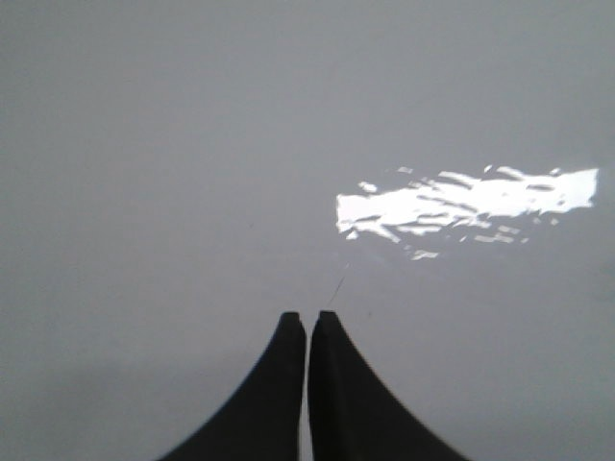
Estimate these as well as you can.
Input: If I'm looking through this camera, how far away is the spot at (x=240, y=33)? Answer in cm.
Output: 32.1 cm
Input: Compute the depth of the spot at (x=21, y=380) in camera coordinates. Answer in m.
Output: 0.236 m
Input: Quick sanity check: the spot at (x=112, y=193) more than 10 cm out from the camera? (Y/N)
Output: Y
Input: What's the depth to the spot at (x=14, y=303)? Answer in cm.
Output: 25.1 cm
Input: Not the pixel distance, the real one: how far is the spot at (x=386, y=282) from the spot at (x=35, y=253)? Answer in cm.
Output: 19.1 cm
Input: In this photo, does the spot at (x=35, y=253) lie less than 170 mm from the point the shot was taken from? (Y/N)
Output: N
